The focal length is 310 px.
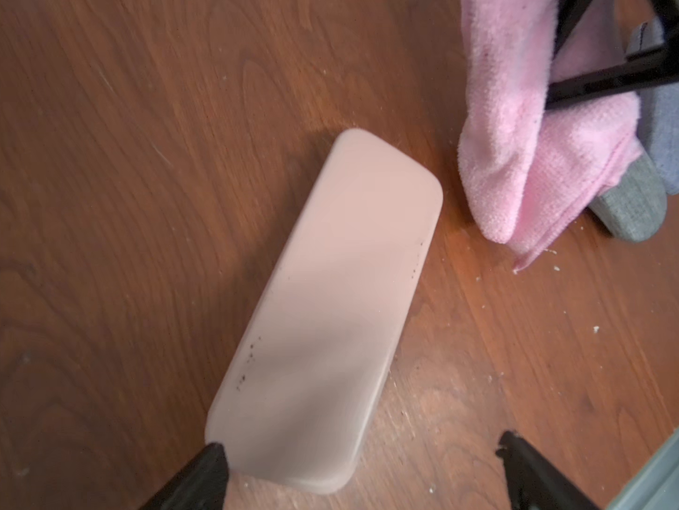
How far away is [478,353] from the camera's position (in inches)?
7.65

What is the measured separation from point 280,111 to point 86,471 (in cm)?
18.4

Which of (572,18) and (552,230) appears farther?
(552,230)

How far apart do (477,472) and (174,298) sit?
7.67 inches

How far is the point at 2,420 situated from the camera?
136 millimetres

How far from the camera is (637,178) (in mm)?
216

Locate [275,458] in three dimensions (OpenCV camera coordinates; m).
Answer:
(-0.025, 0.078, 0.128)

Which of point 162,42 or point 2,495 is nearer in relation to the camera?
point 2,495

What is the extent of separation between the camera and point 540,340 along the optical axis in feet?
0.683

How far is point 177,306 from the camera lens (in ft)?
0.519

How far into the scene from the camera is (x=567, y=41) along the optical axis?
0.134 metres

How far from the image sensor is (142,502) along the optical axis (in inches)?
5.54

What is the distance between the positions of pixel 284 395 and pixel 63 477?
0.094 meters

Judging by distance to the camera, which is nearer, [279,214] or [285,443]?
[285,443]

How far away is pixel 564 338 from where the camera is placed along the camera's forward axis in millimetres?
213

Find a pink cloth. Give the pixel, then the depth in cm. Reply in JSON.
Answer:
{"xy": [523, 142], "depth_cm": 14.2}

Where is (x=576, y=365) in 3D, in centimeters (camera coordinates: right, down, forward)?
(17.5, 7.7, 21.2)

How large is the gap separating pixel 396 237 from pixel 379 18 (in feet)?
0.510
